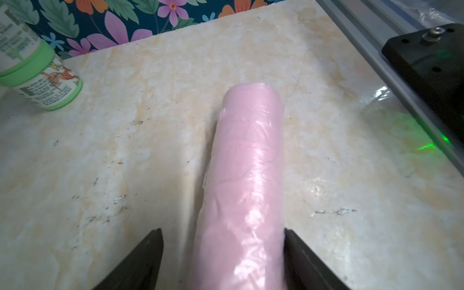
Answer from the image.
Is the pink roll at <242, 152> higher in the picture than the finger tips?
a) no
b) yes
b) yes
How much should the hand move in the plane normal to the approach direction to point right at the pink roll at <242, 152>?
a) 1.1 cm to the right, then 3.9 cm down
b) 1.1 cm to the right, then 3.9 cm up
b) 1.1 cm to the right, then 3.9 cm up
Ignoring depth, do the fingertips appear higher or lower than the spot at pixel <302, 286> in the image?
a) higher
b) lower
a) higher
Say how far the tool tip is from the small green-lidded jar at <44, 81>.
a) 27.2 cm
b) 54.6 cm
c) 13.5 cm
a) 27.2 cm
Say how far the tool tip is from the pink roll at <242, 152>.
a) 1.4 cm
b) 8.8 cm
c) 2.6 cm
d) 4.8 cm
d) 4.8 cm
